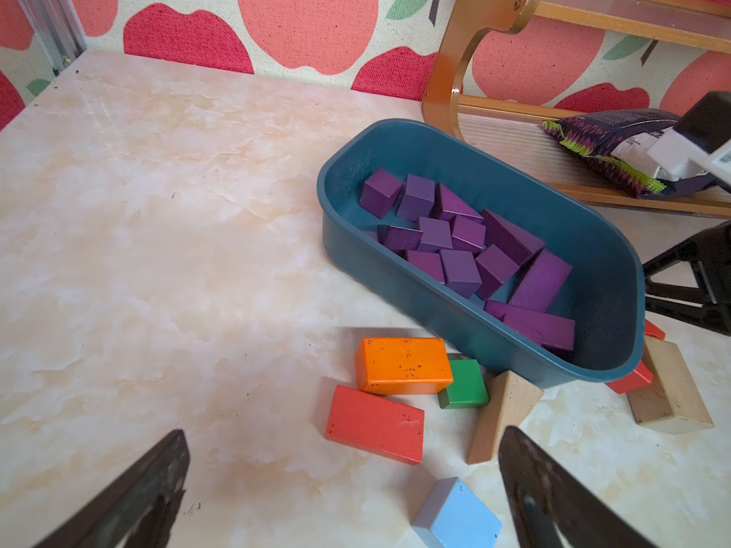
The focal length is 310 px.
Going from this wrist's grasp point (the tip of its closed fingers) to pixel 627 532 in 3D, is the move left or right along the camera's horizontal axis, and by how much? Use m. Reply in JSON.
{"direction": "right", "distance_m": 0.058}

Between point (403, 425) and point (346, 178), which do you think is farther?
point (346, 178)

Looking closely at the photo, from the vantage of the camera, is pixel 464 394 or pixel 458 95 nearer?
pixel 464 394

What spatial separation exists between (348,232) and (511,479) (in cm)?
15.0

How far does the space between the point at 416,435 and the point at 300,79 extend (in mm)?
480

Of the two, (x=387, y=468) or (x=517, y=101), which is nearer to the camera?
(x=387, y=468)

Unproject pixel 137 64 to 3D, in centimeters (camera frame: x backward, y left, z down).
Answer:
(-37.5, 30.1, -25.9)

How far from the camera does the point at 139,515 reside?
71mm

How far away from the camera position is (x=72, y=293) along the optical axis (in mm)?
207

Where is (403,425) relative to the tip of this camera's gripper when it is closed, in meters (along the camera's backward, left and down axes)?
(-0.103, -0.031, 0.041)

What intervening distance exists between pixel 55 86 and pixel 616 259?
0.586m

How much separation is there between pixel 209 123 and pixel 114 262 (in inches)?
7.60

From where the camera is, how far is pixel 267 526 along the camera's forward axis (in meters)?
0.168

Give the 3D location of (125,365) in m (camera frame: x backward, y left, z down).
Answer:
(-0.191, 0.159, 0.057)

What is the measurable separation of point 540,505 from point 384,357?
128mm

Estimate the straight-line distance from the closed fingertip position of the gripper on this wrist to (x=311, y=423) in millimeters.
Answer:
116

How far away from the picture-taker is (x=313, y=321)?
9.39 inches

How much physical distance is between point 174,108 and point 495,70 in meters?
0.461

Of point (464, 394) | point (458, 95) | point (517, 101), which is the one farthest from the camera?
point (517, 101)

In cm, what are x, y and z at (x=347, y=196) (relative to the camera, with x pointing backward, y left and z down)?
(-30.0, 1.9, -7.2)

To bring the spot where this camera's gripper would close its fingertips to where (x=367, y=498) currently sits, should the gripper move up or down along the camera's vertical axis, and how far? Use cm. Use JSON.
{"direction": "down", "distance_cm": 7.7}

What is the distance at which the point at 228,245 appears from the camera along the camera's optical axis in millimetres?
258

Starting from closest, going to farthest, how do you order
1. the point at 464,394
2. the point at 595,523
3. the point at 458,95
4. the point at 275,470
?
the point at 595,523, the point at 275,470, the point at 464,394, the point at 458,95

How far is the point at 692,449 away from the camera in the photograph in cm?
25.4

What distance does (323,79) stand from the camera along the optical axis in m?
0.467

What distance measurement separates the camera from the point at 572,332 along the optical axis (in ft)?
0.823

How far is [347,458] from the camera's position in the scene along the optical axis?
19.5cm
